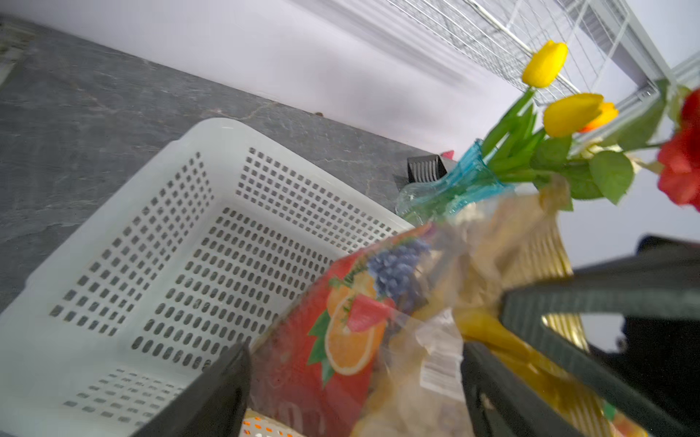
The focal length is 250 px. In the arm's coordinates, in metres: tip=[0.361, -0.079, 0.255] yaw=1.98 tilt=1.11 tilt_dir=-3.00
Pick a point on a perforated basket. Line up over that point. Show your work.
Perforated basket: at (226, 271)
Spot straight below the gripper: (253, 375)
Offset right in the image ≈ -0.053 m
Offset up in the image ≈ 0.099 m
Image right, in the arm's axes = (cos(yaw), sin(yaw)) = (cos(1.98), sin(1.98)) = (-0.398, 0.917)
Image up, in the arm's axes = (-sin(yaw), cos(yaw)) = (-0.917, -0.398)
Move = offset right · image right + offset up · image up = -0.053 · (-0.398, 0.917) + 0.099 · (-0.917, -0.398) = (-0.070, -0.088) m
Target = tip + move = (0.361, -0.079) + (-0.070, -0.088) = (0.291, -0.167) m
Length of the move = √((-0.070)² + (-0.088)²) = 0.112 m
Already lined up (within 0.02 m)? 0.112 ≥ 0.02, so no
